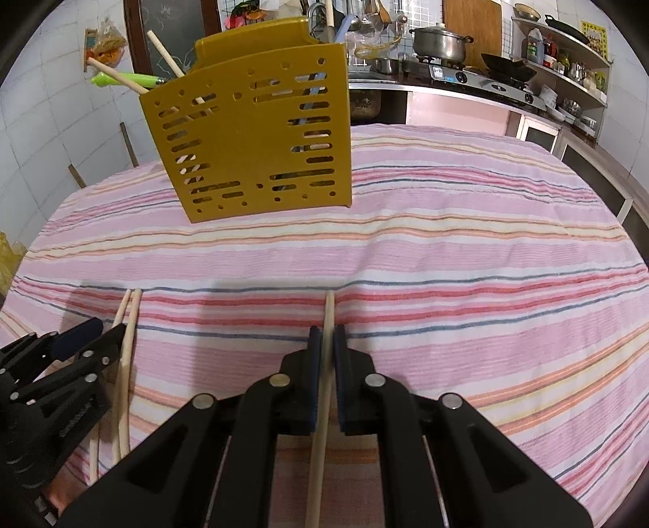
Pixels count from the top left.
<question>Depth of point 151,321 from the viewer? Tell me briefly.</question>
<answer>I'd say 5.4 inches.</answer>
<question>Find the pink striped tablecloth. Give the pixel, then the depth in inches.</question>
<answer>467,252, 6.1 inches</answer>
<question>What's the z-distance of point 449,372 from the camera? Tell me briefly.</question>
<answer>It's roughly 4.2 inches from the lens.</answer>
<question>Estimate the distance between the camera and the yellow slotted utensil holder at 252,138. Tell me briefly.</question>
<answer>The depth is 6.1 inches.</answer>
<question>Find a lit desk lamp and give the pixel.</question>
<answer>I don't see a lit desk lamp.</answer>
